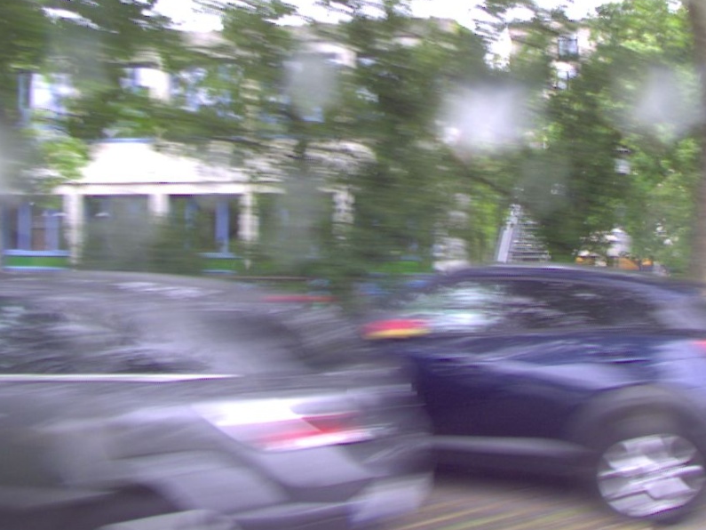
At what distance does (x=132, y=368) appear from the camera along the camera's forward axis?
12.0ft

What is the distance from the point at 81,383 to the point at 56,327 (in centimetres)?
35

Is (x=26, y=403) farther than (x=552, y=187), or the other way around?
(x=552, y=187)

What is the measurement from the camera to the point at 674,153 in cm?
1558

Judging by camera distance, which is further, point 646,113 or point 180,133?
point 646,113

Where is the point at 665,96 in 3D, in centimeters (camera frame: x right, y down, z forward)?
(479, -248, 1340)

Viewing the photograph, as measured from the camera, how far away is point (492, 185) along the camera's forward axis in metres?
15.4

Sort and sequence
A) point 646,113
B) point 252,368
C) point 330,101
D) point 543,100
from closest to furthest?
point 252,368
point 330,101
point 646,113
point 543,100

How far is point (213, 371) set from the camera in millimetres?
3519

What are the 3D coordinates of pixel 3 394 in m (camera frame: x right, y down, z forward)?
(-1.42, 0.51, 3.62)

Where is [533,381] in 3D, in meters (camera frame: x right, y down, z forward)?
(1.13, 0.70, 5.47)

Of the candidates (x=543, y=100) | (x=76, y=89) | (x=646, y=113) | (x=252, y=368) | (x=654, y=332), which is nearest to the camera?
(x=252, y=368)

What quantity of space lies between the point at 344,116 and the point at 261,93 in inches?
125

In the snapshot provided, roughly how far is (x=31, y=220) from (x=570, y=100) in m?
23.6

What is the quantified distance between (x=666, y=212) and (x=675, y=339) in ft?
49.3

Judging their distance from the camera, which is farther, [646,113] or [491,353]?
[646,113]

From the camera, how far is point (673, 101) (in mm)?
14392

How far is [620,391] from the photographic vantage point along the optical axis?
5277mm

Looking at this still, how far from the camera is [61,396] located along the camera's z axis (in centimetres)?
359

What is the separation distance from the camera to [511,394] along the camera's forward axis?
5.54 metres

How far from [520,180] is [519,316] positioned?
8.92 meters

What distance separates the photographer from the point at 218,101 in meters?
11.1

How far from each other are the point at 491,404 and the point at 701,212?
221 inches
